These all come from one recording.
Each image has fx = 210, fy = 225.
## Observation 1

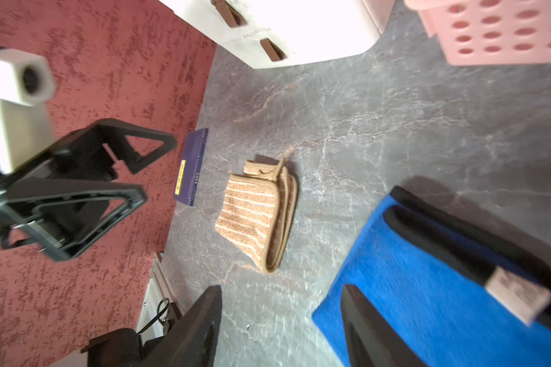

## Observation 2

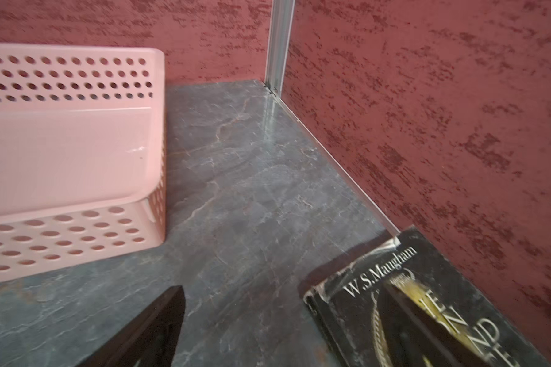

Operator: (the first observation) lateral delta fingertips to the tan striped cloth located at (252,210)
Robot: For the tan striped cloth located at (252,210): 0.042 meters to the left.
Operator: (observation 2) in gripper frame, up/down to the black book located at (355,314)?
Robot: The black book located at (355,314) is 0.083 meters down.
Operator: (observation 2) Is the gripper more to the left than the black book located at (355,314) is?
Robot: yes
